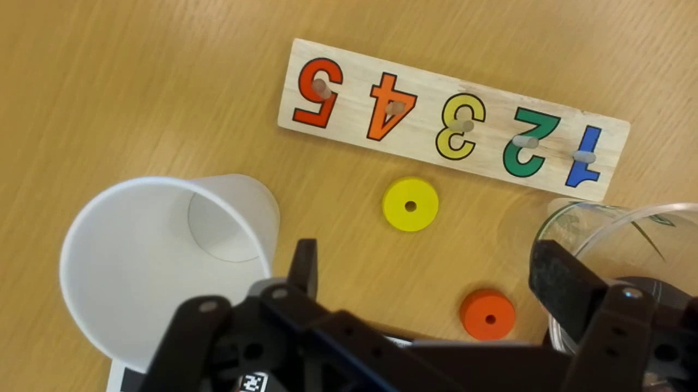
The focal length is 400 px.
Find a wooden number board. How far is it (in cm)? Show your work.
Pixel: (428, 128)
Edge pixels: (285, 82), (617, 162)
Size in the image = √((617 − 285)² + (162 − 82)²) = 342 px
Physical size ≈ 21.5 cm
Depth = focal length × physical size / size in the image = 400 × 21.5 / 342 = 25.1 cm
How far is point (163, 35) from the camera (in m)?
0.248
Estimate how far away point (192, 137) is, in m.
0.262
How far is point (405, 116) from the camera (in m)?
0.247
